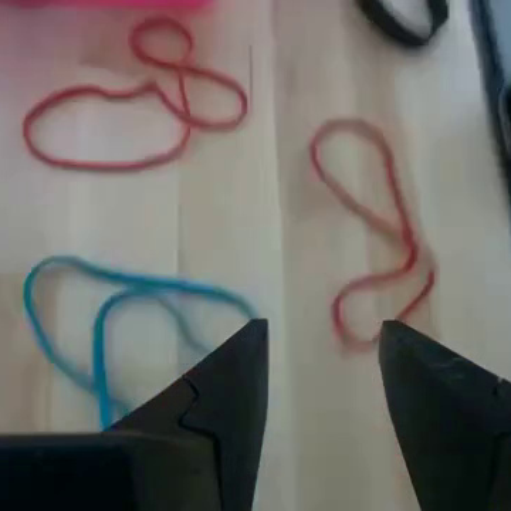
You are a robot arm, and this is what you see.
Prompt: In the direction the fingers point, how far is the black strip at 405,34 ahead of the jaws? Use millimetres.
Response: The black strip at 405,34 is 193 mm ahead.

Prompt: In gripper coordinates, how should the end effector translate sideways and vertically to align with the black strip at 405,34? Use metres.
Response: Shift 0.058 m to the right and 0.087 m up.

